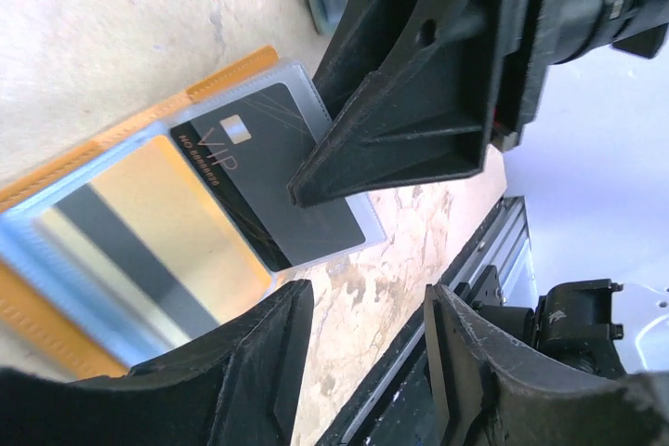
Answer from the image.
- For alignment with the black VIP card at (268, 177), would you move the gripper left or right?
- left
- Is the black VIP card at (268, 177) beyond where the jaws end up after a 2.3 cm advance along their pointing direction?
- yes
